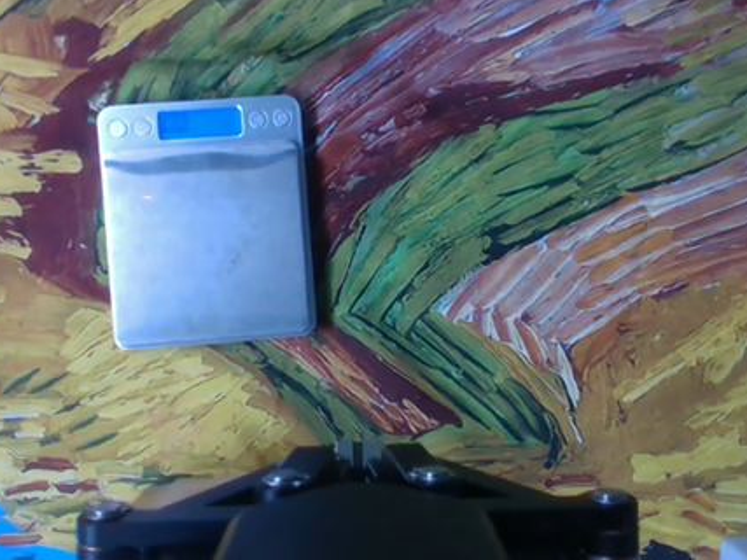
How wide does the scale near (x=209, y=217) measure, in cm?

10.1 centimetres

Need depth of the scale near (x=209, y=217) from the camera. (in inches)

15.5 inches

